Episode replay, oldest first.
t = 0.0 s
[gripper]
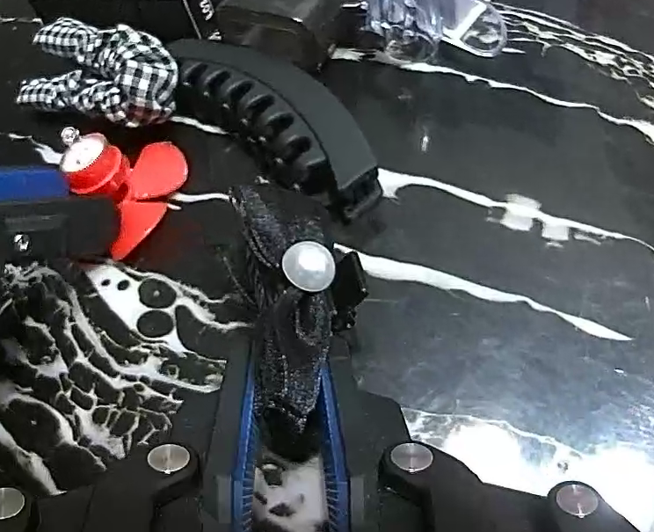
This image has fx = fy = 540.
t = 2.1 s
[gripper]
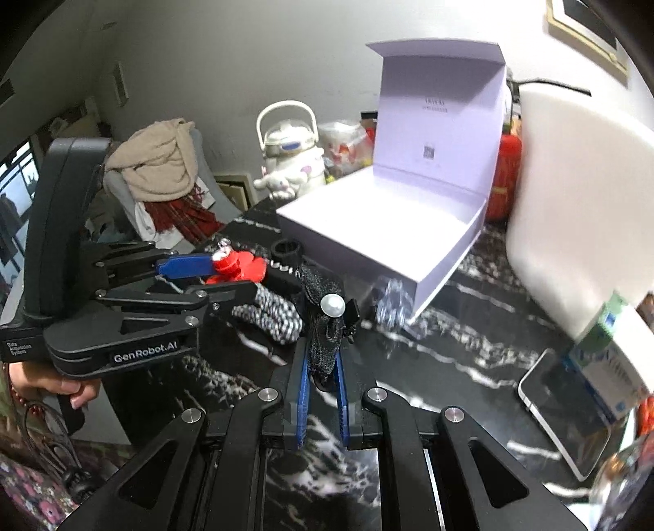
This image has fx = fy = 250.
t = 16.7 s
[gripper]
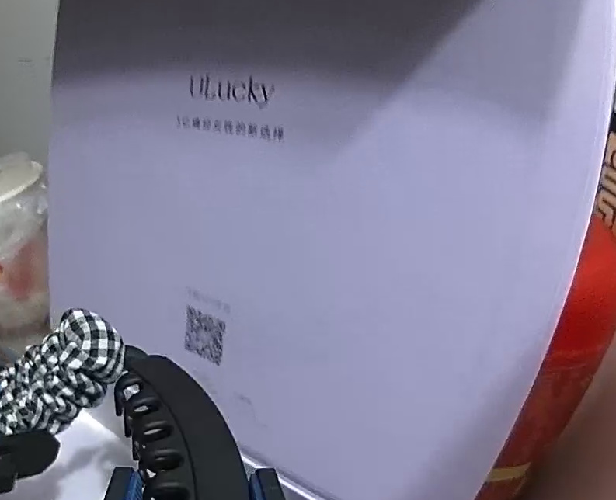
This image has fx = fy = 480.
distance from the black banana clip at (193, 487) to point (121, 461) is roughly 15.4 centimeters
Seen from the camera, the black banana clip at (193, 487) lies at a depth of 10.2 centimeters.
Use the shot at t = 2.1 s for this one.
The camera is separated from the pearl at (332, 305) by 11.1 centimeters.
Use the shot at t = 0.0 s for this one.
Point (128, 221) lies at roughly 17.4 centimeters from the camera.
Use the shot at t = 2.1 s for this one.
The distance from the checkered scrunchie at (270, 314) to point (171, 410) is 15.3 centimeters.
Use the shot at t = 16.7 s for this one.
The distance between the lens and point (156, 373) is 14.2 centimeters.
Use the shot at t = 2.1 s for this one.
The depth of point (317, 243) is 30.4 centimeters.
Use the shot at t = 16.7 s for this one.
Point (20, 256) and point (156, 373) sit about 17.1 centimeters from each other.
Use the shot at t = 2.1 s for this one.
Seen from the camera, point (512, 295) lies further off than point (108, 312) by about 15.7 centimeters.
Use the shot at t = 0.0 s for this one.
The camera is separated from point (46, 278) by 17.3 centimeters.
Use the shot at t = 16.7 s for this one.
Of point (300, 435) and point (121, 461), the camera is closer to point (300, 435).
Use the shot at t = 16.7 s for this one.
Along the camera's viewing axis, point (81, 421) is 24.7 centimeters out.
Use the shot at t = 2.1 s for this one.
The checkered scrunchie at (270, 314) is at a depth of 25.0 centimeters.
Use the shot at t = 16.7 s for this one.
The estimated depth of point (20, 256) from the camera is 25.3 centimeters.
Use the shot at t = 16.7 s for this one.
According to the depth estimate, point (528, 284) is 11.6 centimeters from the camera.
